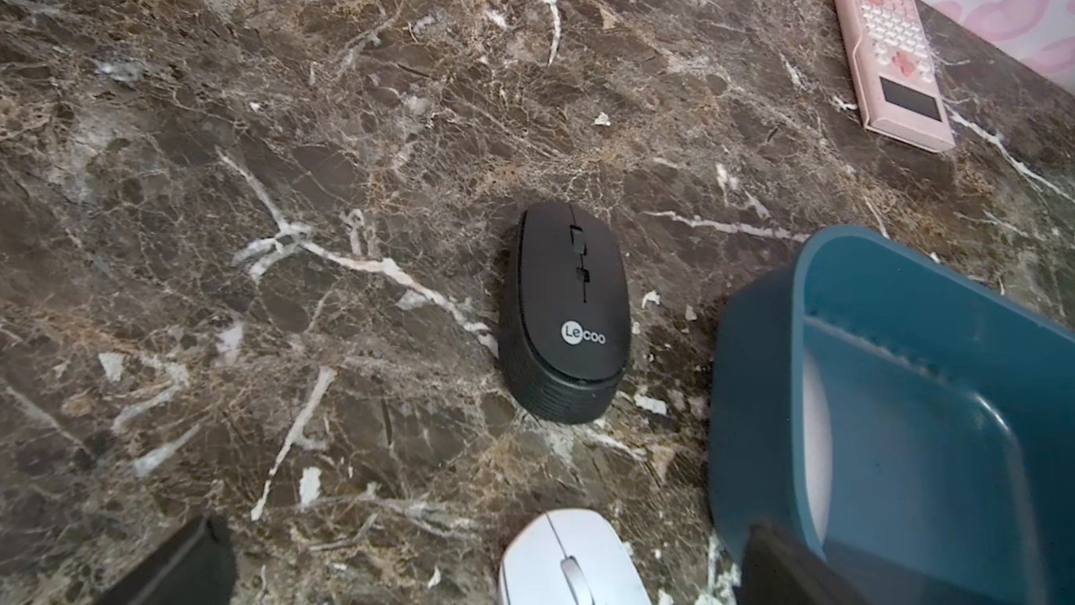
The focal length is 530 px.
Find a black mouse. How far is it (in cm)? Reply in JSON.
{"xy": [565, 314], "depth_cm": 22.7}
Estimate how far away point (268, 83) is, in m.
0.25
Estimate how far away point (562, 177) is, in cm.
28.8
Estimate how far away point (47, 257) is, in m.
0.20
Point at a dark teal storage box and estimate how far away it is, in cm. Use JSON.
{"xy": [1010, 529], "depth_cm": 30.2}
